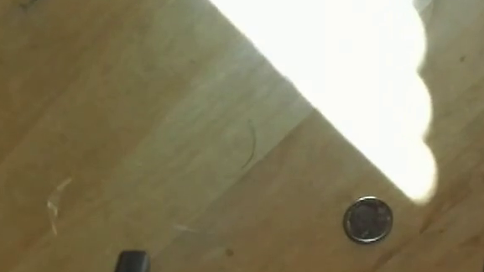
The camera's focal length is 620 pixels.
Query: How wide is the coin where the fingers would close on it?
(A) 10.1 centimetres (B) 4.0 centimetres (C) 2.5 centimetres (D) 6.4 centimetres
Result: C
